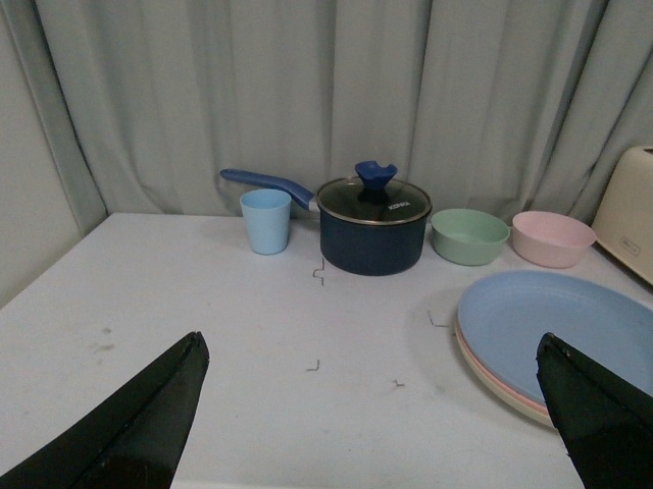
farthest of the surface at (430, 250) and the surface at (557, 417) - the surface at (430, 250)
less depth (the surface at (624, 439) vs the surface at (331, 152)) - the surface at (624, 439)
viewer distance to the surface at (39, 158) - 57.0 cm
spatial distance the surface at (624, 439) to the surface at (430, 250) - 59.1 cm
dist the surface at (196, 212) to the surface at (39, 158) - 24.3 cm
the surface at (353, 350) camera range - 45.2 cm
